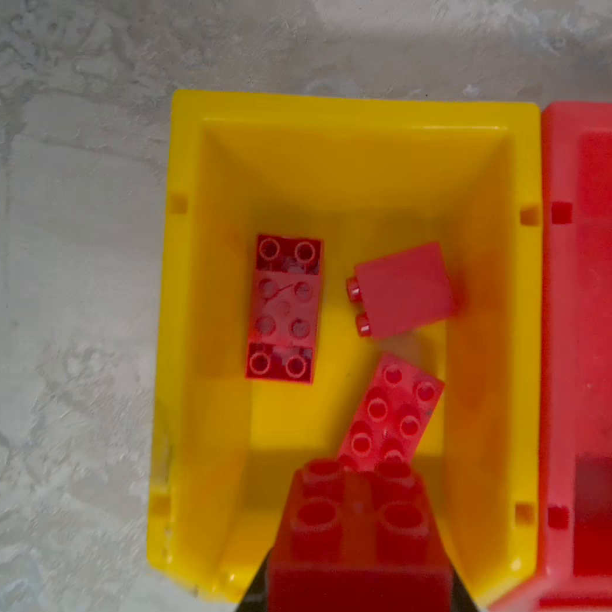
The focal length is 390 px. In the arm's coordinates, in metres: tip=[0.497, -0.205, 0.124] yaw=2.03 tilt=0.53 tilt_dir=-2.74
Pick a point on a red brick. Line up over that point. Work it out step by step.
Red brick: at (359, 562)
Spot straight below the gripper: (355, 560)
Error right in the picture: about 0.000 m
Error up in the picture: about 0.013 m
Picture right, in the arm's axes = (cos(yaw), sin(yaw)) = (cos(2.03), sin(2.03)) = (-0.443, 0.896)
Picture up, in the arm's axes = (-sin(yaw), cos(yaw)) = (-0.896, -0.443)
Move = error right * picture right + error up * picture up = 0.000 * (-0.443, 0.896) + 0.013 * (-0.896, -0.443) = (-0.012, -0.006) m
Target = tip + move = (0.497, -0.205) + (-0.012, -0.006) = (0.485, -0.211) m
Length of the move = sqrt((-0.012)^2 + (-0.006)^2) = 0.013 m
Already lined up (within 0.02 m)? 0.013 < 0.02, so yes
